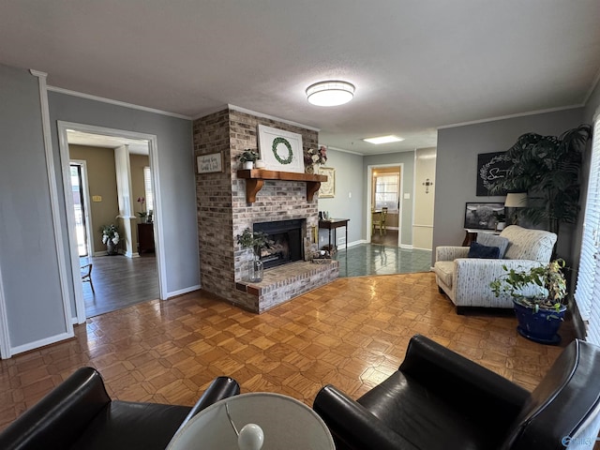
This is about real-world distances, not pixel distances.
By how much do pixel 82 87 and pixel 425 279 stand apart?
4767 mm

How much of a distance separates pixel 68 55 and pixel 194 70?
861mm

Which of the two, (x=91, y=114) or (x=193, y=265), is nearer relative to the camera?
(x=91, y=114)

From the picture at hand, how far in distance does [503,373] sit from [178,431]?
237cm

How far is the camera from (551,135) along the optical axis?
3.53 metres

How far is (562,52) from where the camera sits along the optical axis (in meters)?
2.10

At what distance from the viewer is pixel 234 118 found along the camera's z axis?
10.9 ft

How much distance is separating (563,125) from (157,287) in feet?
18.6

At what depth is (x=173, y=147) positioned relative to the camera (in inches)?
143

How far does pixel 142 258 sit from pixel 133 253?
0.31 metres

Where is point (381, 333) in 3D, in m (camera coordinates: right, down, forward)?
(0.76, 1.02, 2.70)

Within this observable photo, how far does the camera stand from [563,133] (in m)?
3.34

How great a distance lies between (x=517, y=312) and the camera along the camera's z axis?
8.71 feet

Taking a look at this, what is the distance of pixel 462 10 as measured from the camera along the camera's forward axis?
159cm

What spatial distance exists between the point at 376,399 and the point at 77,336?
2.86 meters

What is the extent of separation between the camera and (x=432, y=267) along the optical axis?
15.4 ft

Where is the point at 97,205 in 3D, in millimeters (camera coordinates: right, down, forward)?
(-4451, -423, 6297)

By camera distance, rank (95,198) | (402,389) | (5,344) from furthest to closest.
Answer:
(95,198) → (5,344) → (402,389)

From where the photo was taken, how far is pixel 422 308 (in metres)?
3.24

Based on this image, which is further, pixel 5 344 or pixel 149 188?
pixel 149 188

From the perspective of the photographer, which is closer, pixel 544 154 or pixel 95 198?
pixel 544 154

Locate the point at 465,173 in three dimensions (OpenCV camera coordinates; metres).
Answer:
(2.45, -0.76, 4.23)

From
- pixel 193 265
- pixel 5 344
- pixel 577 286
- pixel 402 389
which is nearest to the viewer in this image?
pixel 402 389
